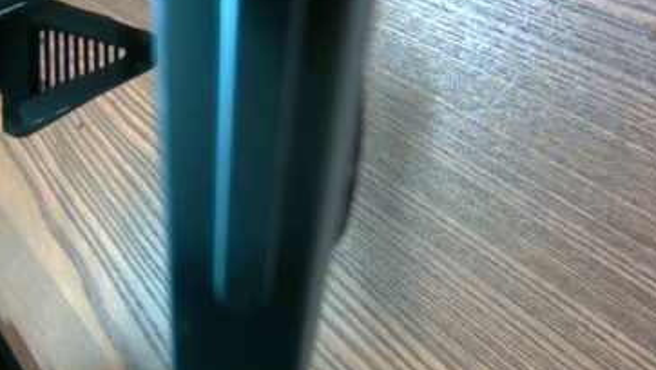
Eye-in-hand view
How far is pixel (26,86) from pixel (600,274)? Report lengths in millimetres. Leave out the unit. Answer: 234
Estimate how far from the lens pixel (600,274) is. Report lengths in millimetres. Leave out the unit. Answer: 194
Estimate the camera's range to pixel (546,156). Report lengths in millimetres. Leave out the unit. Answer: 205
